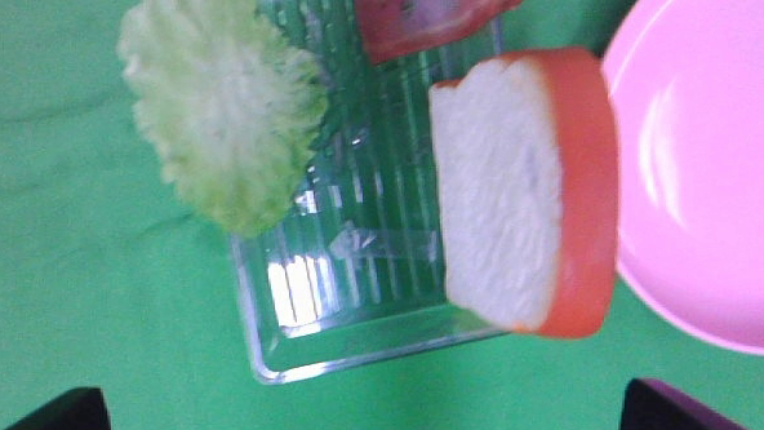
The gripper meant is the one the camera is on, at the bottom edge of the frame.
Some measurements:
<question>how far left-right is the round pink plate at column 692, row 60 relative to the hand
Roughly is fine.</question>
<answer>It comes to 17cm to the right.</answer>
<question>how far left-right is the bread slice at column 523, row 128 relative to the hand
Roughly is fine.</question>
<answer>It comes to 5cm to the right.</answer>
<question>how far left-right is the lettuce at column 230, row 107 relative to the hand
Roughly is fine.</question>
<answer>It comes to 6cm to the left.</answer>
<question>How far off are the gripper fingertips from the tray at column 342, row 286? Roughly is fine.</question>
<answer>Approximately 21cm.</answer>
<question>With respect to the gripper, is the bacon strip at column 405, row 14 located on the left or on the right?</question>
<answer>right</answer>
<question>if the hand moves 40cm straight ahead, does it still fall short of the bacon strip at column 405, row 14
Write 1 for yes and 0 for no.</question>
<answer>0</answer>
